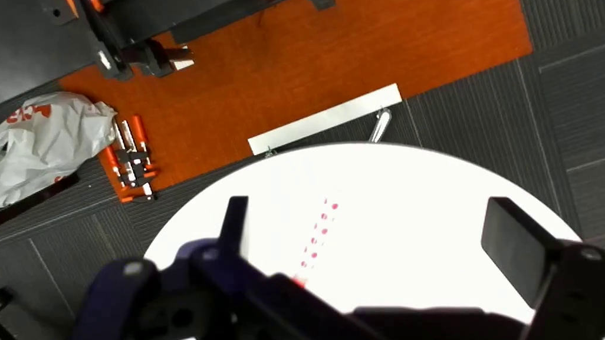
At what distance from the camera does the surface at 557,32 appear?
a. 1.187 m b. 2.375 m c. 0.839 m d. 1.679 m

a

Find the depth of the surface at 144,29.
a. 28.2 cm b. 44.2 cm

b

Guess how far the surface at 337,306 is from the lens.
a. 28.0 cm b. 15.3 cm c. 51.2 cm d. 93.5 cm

c

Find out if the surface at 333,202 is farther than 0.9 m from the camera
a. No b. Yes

a

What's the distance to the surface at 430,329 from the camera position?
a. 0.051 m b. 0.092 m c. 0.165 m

b

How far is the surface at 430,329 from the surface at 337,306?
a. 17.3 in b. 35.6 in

a

